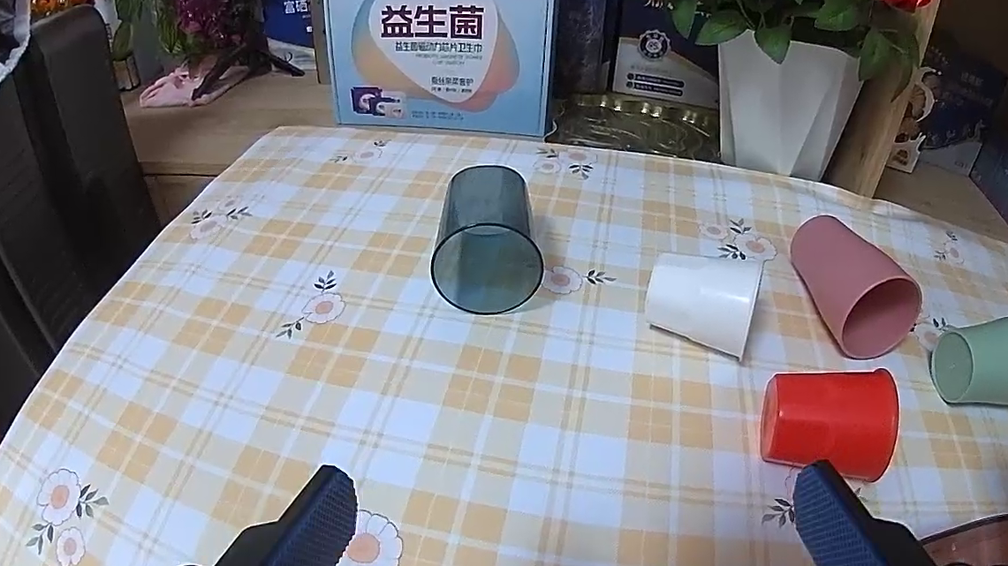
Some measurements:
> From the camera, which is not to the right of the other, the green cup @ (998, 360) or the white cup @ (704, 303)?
the white cup
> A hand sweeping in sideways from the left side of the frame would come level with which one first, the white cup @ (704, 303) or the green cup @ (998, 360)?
the white cup
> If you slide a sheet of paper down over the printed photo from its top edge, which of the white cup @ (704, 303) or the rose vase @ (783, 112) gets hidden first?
the rose vase
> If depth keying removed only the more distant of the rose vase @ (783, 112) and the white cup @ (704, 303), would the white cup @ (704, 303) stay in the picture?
yes
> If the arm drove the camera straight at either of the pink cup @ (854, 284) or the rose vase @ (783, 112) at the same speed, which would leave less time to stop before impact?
the pink cup
